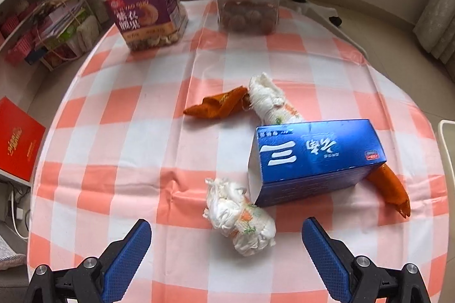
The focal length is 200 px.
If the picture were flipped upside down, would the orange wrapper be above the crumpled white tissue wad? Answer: No.
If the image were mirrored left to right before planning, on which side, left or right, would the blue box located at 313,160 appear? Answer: Left.
